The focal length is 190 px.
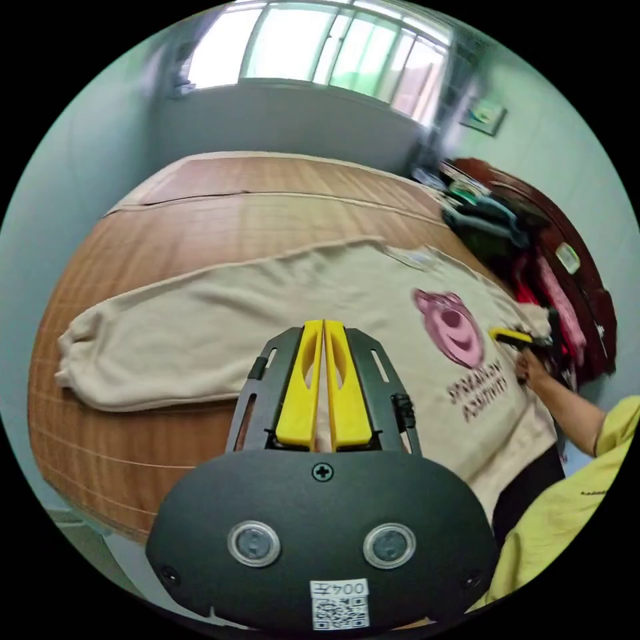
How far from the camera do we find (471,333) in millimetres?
400

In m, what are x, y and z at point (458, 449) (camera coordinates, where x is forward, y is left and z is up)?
(0.236, -0.241, -0.218)

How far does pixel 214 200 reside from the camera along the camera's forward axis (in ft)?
1.57

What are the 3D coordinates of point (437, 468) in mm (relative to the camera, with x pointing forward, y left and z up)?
(44, -38, -47)

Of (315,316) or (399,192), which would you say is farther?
(399,192)

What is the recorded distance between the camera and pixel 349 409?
7.2 cm

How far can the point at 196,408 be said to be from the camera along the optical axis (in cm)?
20.8

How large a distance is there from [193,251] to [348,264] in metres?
0.36

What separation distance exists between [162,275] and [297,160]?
113.2 cm

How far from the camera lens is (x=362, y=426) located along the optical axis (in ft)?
0.21

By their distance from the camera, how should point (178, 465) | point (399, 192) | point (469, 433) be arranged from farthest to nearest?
1. point (399, 192)
2. point (469, 433)
3. point (178, 465)

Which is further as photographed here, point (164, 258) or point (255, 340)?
point (164, 258)

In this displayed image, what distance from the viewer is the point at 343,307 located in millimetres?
346

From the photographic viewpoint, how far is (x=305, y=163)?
0.88 metres

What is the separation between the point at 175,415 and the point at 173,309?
175mm

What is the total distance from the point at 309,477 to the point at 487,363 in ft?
1.72

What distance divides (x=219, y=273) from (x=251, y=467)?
35.0cm

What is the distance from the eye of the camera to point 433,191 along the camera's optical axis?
129.1 cm

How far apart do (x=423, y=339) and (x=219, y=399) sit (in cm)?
37.1

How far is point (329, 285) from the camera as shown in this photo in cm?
36.7

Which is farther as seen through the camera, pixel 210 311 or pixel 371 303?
pixel 371 303

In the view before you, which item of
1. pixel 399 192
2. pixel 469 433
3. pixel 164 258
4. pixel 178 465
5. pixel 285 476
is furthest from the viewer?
pixel 399 192

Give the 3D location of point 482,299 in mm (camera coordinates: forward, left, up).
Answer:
(510, -557, 89)
